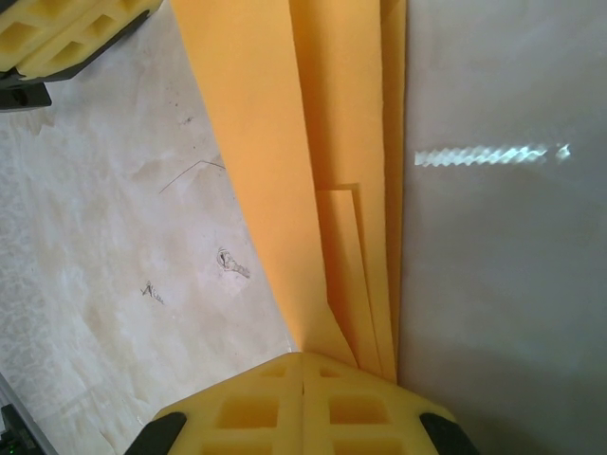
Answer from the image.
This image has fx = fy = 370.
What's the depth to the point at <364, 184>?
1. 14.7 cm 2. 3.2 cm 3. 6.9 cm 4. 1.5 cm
3. 6.9 cm
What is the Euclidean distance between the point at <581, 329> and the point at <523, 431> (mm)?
21 mm
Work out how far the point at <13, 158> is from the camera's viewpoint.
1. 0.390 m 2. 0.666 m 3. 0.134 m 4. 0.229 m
4. 0.229 m
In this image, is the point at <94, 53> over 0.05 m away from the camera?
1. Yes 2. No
1. Yes
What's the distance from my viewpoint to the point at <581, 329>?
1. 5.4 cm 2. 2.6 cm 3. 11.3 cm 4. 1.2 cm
1. 5.4 cm
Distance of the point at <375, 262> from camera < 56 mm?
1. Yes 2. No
2. No
